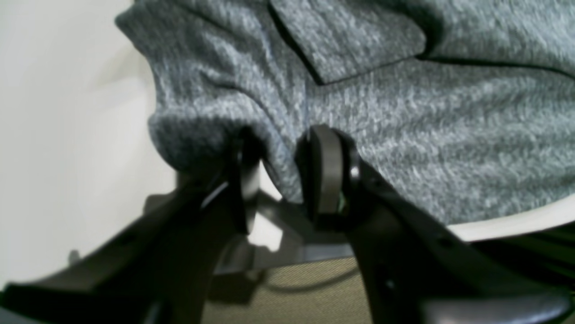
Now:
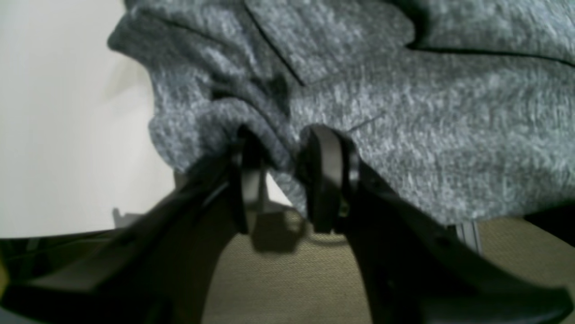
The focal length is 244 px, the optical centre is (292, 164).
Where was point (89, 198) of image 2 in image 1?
out of view
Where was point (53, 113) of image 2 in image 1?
out of view
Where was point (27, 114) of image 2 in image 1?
out of view
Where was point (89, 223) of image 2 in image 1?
out of view
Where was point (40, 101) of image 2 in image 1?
out of view
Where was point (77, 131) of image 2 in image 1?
out of view
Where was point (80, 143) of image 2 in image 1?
out of view
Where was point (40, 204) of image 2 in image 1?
out of view
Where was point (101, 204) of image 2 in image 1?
out of view
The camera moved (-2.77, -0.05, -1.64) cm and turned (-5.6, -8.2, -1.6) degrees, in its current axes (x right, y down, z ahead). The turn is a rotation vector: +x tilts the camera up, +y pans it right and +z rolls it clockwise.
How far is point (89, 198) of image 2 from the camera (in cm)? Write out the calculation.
Match in image 1: out of view, so can't triangulate
Depth ≈ 13.6 cm
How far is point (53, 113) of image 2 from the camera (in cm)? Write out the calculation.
Match in image 1: out of view, so can't triangulate
Depth ≈ 12.9 cm
